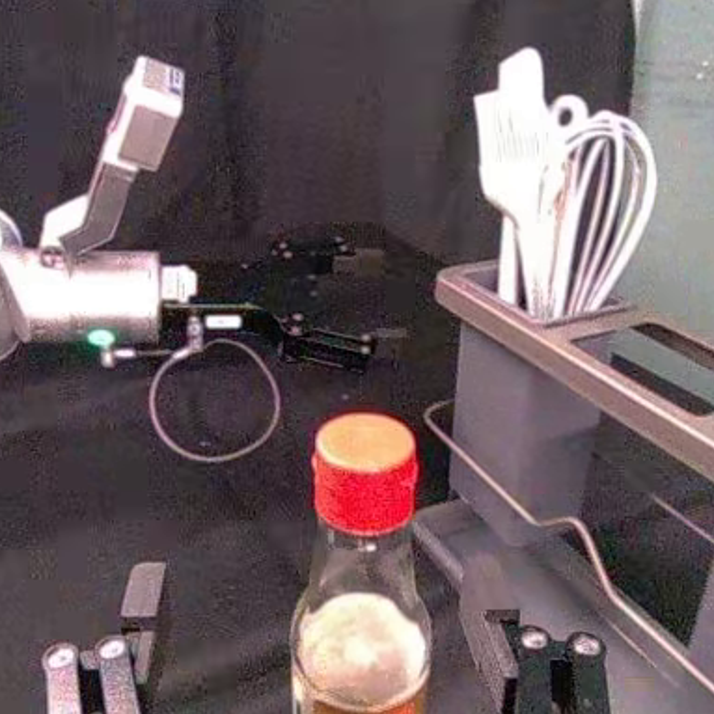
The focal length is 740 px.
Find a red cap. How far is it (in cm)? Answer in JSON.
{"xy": [364, 461], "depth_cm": 20.5}
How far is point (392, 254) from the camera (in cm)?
85.3
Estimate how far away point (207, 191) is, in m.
0.88
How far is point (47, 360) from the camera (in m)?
0.63
